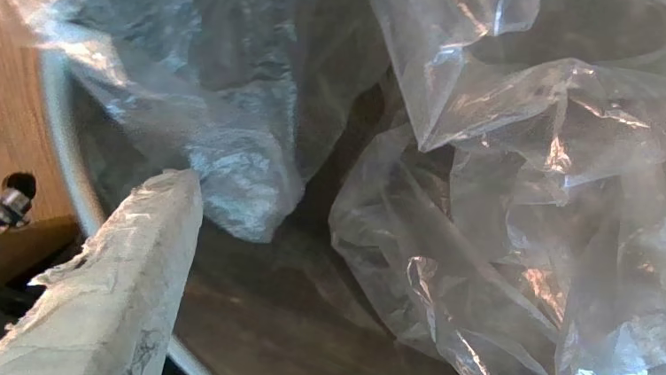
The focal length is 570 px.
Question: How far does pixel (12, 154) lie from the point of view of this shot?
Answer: 0.621 meters.

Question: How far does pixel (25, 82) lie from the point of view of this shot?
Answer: 0.553 meters.

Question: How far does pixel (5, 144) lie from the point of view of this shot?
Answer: 0.617 meters.

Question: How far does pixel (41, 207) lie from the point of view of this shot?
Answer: 0.659 meters.

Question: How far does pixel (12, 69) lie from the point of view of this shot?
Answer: 0.548 meters.

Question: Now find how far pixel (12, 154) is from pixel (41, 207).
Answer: 0.069 meters.

